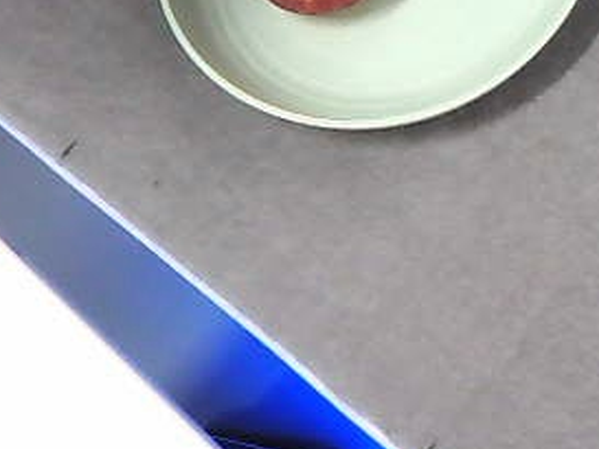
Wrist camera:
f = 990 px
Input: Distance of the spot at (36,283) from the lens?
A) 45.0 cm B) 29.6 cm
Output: A
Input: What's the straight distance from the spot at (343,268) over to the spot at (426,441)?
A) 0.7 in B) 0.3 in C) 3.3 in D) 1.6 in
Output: C
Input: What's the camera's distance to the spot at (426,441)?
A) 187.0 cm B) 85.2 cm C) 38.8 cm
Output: C
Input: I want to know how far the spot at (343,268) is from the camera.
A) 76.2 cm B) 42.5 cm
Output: B
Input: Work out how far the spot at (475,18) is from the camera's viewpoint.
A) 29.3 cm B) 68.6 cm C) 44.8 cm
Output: C
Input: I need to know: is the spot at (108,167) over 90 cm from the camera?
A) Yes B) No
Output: B
